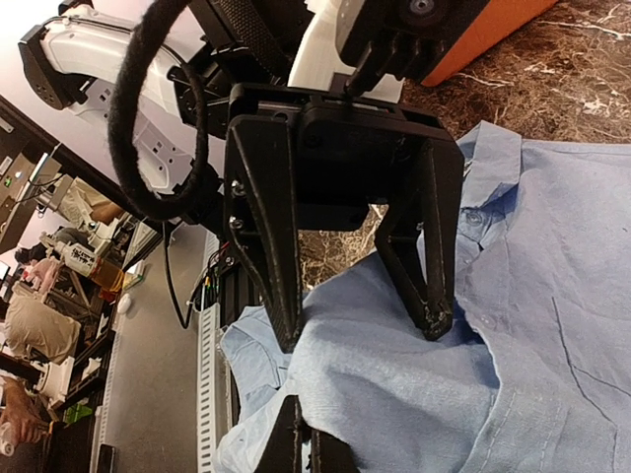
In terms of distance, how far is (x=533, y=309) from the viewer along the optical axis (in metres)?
0.195

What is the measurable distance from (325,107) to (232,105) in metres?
0.038

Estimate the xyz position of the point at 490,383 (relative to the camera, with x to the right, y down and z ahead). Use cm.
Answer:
(5.3, 4.2, 8.1)

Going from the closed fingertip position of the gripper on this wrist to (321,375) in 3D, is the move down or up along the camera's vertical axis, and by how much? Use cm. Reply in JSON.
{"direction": "up", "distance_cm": 1.8}

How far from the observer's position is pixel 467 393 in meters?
0.074

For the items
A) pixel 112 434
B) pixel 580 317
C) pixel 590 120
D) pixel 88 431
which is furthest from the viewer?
pixel 88 431

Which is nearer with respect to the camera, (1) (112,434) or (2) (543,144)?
(2) (543,144)

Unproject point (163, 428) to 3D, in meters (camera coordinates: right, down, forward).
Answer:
(-0.211, 0.281, 0.413)

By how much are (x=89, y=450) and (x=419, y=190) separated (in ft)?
2.658

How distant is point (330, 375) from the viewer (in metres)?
0.078

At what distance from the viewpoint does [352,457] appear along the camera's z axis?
0.204 feet

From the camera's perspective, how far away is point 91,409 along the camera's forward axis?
616 mm

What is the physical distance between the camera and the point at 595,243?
18.5cm

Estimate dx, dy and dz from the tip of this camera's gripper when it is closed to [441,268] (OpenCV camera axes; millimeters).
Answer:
(48, -41, 22)

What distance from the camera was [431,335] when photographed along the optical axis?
4.58 inches

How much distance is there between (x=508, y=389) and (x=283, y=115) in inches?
4.92

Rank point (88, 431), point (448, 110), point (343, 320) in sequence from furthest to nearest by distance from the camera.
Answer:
point (88, 431) → point (448, 110) → point (343, 320)

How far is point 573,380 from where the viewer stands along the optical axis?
0.155m

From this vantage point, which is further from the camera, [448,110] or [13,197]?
[13,197]

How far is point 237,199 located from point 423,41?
0.097 metres

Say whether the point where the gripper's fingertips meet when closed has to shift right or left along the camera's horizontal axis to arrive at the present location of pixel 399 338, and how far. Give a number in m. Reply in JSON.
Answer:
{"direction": "right", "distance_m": 0.028}

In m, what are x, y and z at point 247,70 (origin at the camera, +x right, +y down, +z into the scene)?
(-0.040, -0.115, 0.212)

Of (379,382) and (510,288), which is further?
(510,288)

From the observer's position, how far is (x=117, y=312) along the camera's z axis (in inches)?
30.86

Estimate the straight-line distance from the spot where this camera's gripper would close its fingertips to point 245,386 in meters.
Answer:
0.288

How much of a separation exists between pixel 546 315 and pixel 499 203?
0.350 feet

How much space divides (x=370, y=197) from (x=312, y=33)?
8.4 centimetres
